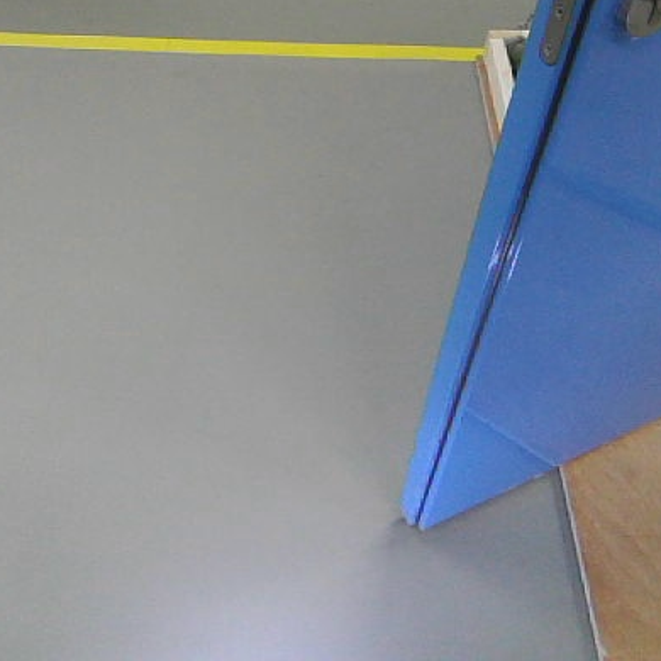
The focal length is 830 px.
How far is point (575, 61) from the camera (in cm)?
61.9
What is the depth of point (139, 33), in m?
2.109
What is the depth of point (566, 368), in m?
1.045
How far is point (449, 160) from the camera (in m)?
1.810
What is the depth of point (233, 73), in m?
2.025
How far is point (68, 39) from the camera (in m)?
2.094
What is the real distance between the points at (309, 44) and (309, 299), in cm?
80.0
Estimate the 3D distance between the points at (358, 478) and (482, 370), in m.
0.501
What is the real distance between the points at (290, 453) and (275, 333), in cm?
24.1
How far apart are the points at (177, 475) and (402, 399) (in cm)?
40.8
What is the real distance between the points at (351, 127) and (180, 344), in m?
0.686
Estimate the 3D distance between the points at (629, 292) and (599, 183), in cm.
26.5
